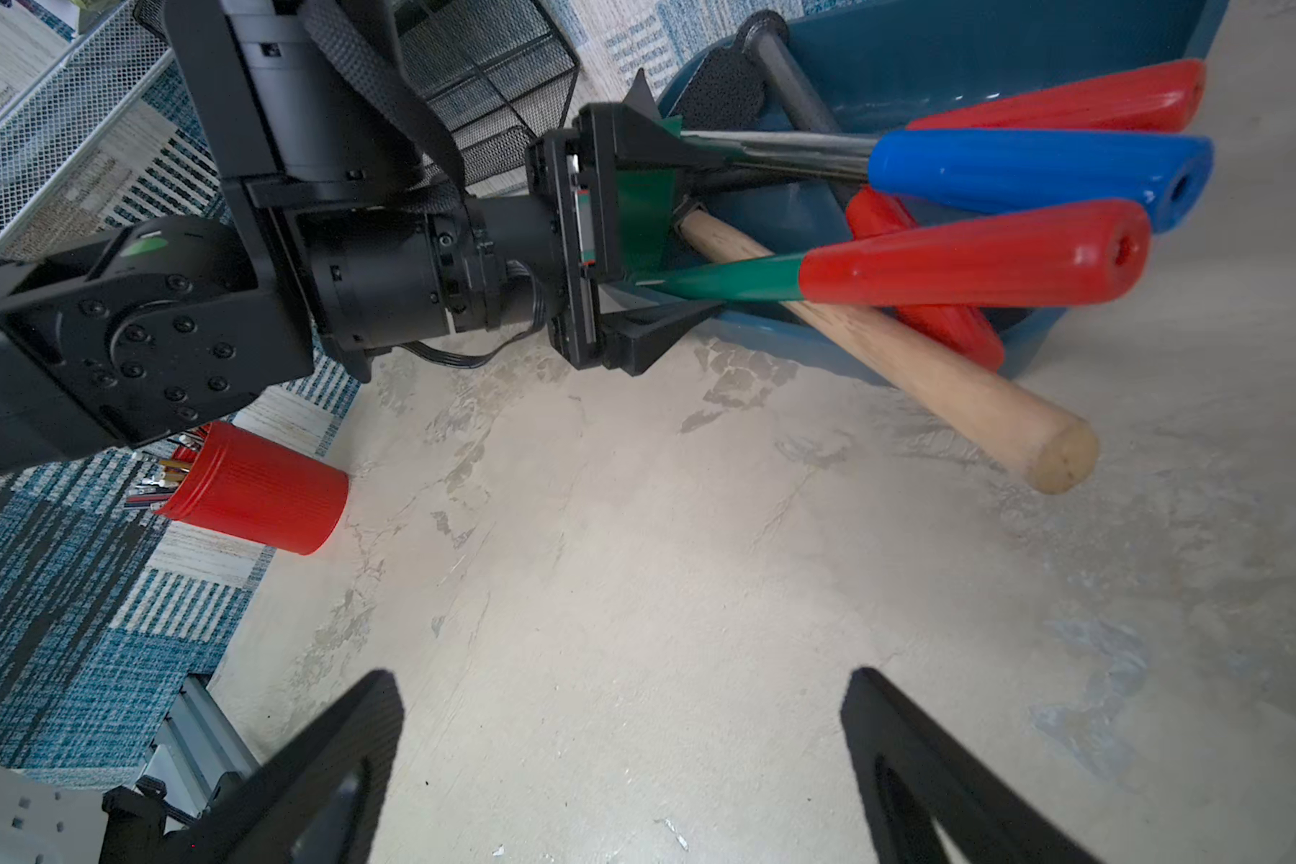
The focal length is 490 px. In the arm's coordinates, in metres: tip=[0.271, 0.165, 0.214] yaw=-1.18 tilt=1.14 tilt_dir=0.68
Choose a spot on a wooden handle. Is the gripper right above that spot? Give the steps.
Wooden handle: pixel (911, 374)
Where the gripper would land: (839, 752)
Gap right in the image ≈ 0.074 m
Gap up in the image ≈ 0.110 m
Image right, in the arm's axes = (cos(yaw), sin(yaw)) = (cos(-1.18), sin(-1.18)) = (0.381, -0.925)
Image up, in the arm's axes = (-sin(yaw), cos(yaw)) = (0.925, 0.381)
Move = gap right * image right + gap up * image up = 0.074 * (0.381, -0.925) + 0.110 * (0.925, 0.381) = (0.130, -0.027) m
New position = tip + move = (0.271, 0.165) + (0.130, -0.027) = (0.401, 0.138) m
Length of the move = sqrt(0.130^2 + (-0.027)^2) = 0.133 m
Lined up (within 0.02 m)? 0.133 >= 0.02, so no
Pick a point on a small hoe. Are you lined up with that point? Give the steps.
Small hoe: pixel (970, 261)
Where the gripper would land: (839, 752)
Gap right in the image ≈ 0.095 m
Gap up in the image ≈ 0.111 m
Image right, in the arm's axes = (cos(yaw), sin(yaw)) = (cos(-1.18), sin(-1.18)) = (0.381, -0.925)
Image up, in the arm's axes = (-sin(yaw), cos(yaw)) = (0.925, 0.381)
Move = gap right * image right + gap up * image up = 0.095 * (0.381, -0.925) + 0.111 * (0.925, 0.381) = (0.139, -0.046) m
New position = tip + move = (0.271, 0.165) + (0.139, -0.046) = (0.410, 0.119) m
Length of the move = sqrt(0.139^2 + (-0.046)^2) = 0.146 m
Lined up (within 0.02 m)? 0.146 >= 0.02, so no
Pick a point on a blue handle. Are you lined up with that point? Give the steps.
Blue handle: pixel (1021, 173)
Where the gripper would land: (839, 752)
Gap right in the image ≈ 0.124 m
Gap up in the image ≈ 0.152 m
Image right, in the arm's axes = (cos(yaw), sin(yaw)) = (cos(-1.18), sin(-1.18)) = (0.381, -0.925)
Image up, in the arm's axes = (-sin(yaw), cos(yaw)) = (0.925, 0.381)
Move = gap right * image right + gap up * image up = 0.124 * (0.381, -0.925) + 0.152 * (0.925, 0.381) = (0.188, -0.057) m
New position = tip + move = (0.271, 0.165) + (0.188, -0.057) = (0.459, 0.108) m
Length of the move = sqrt(0.188^2 + (-0.057)^2) = 0.196 m
Lined up (within 0.02 m)? 0.196 >= 0.02, so no
